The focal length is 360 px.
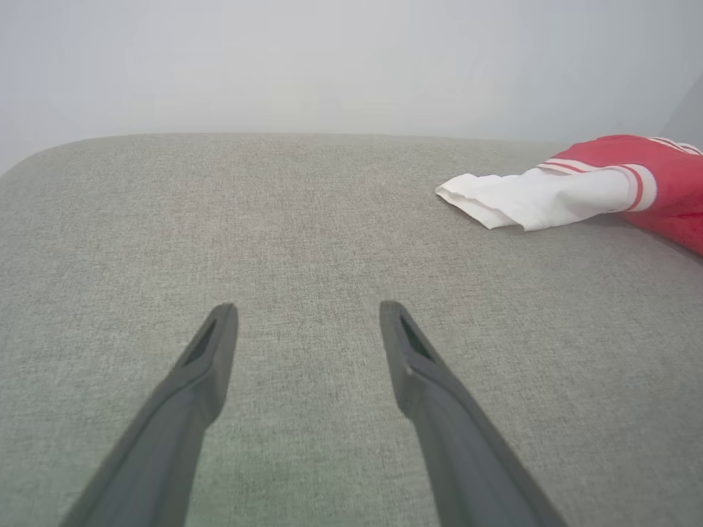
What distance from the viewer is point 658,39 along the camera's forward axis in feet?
1.869

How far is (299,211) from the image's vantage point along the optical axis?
256 millimetres

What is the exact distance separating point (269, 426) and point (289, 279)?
0.083 meters

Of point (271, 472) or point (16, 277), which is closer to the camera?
point (271, 472)

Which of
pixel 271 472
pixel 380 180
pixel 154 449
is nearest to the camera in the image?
pixel 154 449

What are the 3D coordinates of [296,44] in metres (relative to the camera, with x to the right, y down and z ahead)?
(-0.072, -0.289, 0.461)

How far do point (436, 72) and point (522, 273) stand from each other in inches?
16.10

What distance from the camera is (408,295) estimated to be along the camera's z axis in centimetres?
21.3

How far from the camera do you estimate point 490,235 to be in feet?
0.849

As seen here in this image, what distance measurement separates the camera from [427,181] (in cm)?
30.2

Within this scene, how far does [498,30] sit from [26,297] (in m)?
0.608

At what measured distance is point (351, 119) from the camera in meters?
0.551

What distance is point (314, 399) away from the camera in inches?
6.55

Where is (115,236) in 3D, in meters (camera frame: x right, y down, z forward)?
(-0.158, -0.018, 0.225)

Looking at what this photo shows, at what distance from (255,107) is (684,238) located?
492mm

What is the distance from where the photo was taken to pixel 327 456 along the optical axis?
152 mm

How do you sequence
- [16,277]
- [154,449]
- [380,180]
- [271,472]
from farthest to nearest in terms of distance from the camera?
[380,180]
[16,277]
[271,472]
[154,449]

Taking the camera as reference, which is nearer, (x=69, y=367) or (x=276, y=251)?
(x=69, y=367)

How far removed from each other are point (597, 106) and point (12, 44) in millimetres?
870

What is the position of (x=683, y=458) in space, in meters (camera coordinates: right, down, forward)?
(0.154, 0.090, 0.175)

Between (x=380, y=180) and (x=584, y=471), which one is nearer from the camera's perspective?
(x=584, y=471)

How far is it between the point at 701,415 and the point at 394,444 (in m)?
0.161

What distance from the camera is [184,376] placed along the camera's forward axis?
0.078 m
